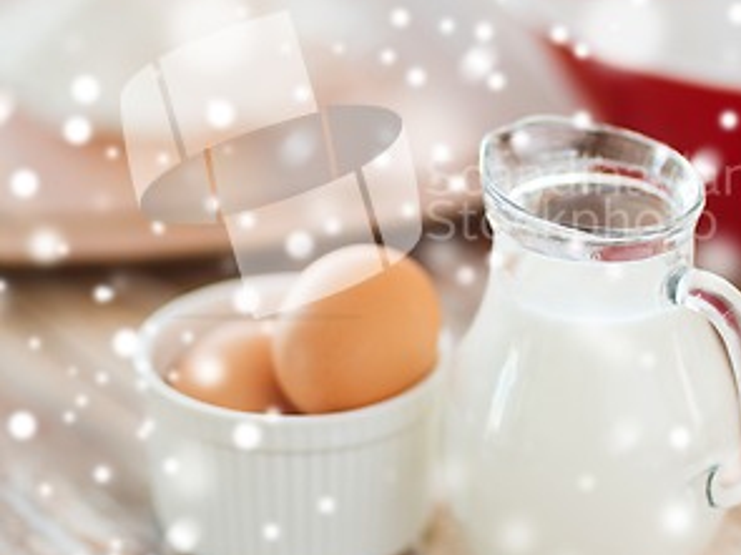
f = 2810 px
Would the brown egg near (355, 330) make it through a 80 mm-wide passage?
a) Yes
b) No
a) Yes
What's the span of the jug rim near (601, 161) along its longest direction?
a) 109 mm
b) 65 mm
b) 65 mm
